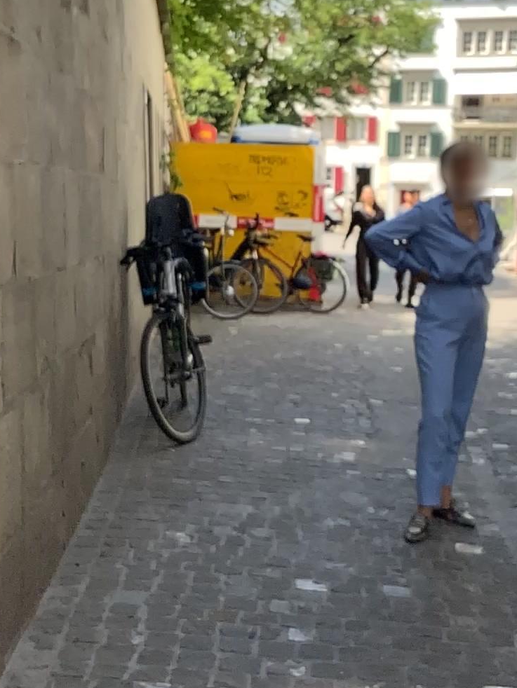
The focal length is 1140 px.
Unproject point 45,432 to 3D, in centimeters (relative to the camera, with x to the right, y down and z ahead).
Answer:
(-70, 29, 379)

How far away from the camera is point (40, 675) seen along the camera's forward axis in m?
3.08

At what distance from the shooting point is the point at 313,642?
3.40 metres

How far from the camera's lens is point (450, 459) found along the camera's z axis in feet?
15.4

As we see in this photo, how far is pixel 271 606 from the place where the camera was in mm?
3662

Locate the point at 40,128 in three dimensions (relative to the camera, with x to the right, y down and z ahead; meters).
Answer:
(-0.70, -0.69, 3.59)

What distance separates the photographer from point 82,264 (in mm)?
4587

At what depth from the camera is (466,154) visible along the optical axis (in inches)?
184

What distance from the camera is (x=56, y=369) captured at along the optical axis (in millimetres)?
3943

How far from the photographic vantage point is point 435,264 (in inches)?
178

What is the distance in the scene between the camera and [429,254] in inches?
178
